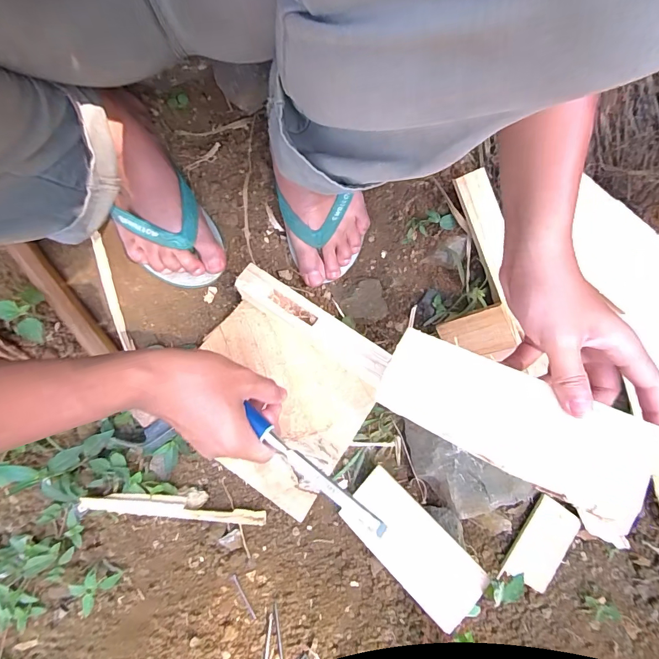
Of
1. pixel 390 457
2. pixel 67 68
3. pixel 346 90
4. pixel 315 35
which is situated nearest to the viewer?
pixel 315 35

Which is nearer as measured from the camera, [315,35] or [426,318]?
[315,35]

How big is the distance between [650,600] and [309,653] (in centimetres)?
44.3

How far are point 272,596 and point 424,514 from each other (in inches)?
7.39

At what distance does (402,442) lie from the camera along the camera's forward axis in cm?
48.1

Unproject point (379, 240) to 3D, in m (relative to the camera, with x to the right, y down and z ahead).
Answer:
(0.065, -0.115, 0.513)

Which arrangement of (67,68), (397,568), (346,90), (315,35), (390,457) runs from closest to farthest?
(315,35) → (346,90) → (67,68) → (397,568) → (390,457)

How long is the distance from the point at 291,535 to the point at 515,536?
0.27 meters

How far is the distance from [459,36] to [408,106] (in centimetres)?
4.3

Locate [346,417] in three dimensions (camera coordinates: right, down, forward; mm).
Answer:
(20, 103, 466)

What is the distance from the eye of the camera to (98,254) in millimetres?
465

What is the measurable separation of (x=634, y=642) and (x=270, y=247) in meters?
0.67

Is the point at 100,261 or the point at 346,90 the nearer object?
the point at 346,90

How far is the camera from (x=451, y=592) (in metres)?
0.41

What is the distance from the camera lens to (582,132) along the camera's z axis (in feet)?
0.92

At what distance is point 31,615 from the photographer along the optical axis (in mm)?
456

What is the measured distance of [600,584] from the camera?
50.8 centimetres

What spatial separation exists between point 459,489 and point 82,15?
514mm

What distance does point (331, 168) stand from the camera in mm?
312

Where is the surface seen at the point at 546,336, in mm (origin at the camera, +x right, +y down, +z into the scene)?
(154, 5, 281)

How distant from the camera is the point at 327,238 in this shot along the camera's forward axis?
474 millimetres

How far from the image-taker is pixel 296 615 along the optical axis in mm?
421

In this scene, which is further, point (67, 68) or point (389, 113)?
point (67, 68)
